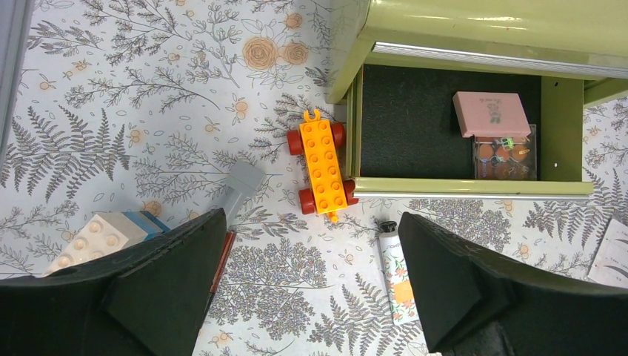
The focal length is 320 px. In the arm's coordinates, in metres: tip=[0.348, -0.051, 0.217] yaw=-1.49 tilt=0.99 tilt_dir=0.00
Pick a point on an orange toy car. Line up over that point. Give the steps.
Orange toy car: at (315, 140)
Spot straight below the gripper: (291, 219)
Gap right in the image: about 0.022 m
Gap up in the image: about 0.082 m
Image right, in the arm's axes = (cos(yaw), sin(yaw)) = (cos(-1.49), sin(-1.49)) = (0.081, -0.997)
Image up, in the arm's axes = (-sin(yaw), cos(yaw)) = (0.997, 0.081)
Move = gap right * image right + gap up * image up = 0.022 * (0.081, -0.997) + 0.082 * (0.997, 0.081) = (0.084, -0.015) m
Goal = tip + move = (0.348, -0.051) + (0.084, -0.015) = (0.432, -0.066) m
Length of the move = sqrt(0.084^2 + (-0.015)^2) = 0.085 m
Lined up to begin with (within 0.02 m)? 0.085 >= 0.02, so no
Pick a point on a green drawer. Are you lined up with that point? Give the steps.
Green drawer: at (559, 185)
Spot straight below the gripper: (291, 219)
Gap right in the image: about 0.258 m
Gap up in the image: about 0.034 m
Image right, in the arm's axes = (cos(yaw), sin(yaw)) = (cos(-1.49), sin(-1.49)) = (0.081, -0.997)
Image up, in the arm's axes = (-sin(yaw), cos(yaw)) = (0.997, 0.081)
Move = gap right * image right + gap up * image up = 0.258 * (0.081, -0.997) + 0.034 * (0.997, 0.081) = (0.055, -0.254) m
Goal = tip + move = (0.348, -0.051) + (0.055, -0.254) = (0.403, -0.305) m
Length of the move = sqrt(0.055^2 + (-0.254)^2) = 0.260 m
Lined up (within 0.02 m)? 0.260 >= 0.02, so no
